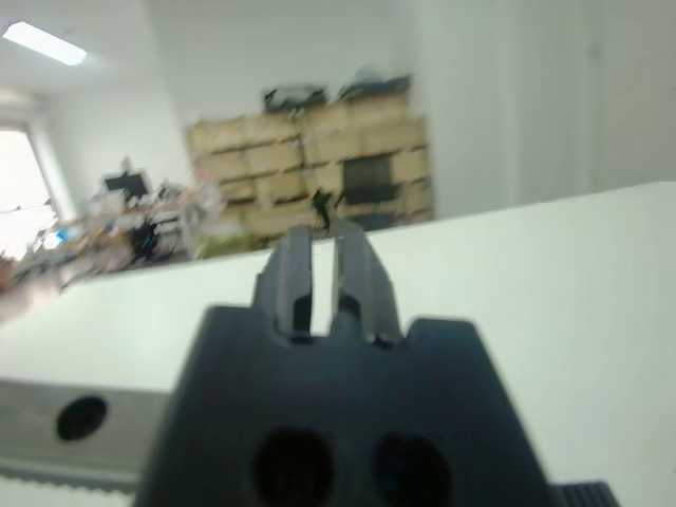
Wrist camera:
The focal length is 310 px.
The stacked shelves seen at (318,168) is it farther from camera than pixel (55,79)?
no

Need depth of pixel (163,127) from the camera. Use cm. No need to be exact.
302 cm

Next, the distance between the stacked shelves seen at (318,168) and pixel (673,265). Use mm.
2508 mm

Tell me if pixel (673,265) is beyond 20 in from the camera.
no

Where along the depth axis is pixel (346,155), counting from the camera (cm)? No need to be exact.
261 cm

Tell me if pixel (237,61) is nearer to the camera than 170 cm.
no

